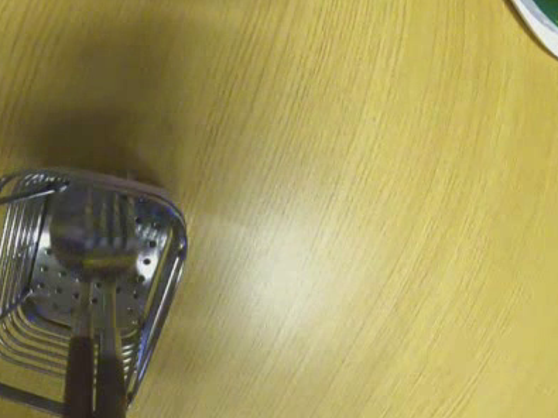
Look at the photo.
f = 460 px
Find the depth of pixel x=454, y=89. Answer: Pixel x=454, y=89 sits about 28.4 cm away.
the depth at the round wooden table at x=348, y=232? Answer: Depth: 27.3 cm.
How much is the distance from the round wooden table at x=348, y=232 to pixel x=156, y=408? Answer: Straight line: 17.3 cm.
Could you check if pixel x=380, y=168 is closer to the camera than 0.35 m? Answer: Yes.
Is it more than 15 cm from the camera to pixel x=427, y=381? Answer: Yes.
